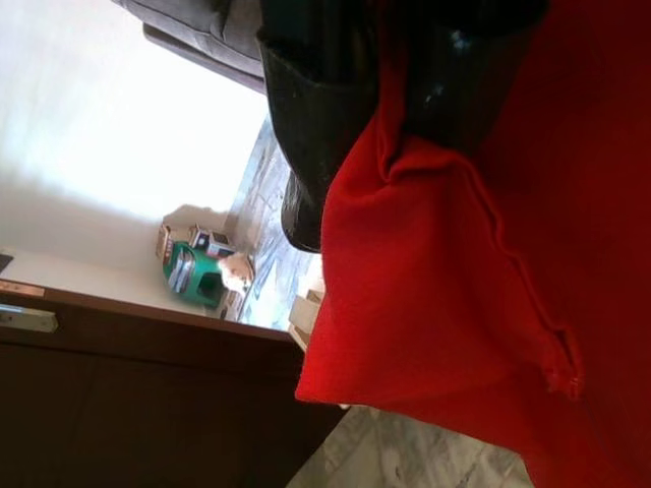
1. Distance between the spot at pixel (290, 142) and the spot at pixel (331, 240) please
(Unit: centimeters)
roughly 1.7 cm
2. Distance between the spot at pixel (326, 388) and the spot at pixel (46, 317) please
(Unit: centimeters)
roughly 99.6 cm
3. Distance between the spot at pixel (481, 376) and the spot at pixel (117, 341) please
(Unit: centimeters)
roughly 101.7 cm
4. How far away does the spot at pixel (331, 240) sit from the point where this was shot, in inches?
roughly 2.5 in
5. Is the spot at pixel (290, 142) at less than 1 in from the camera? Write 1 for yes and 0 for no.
0
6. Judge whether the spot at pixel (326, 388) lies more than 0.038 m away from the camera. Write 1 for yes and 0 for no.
1
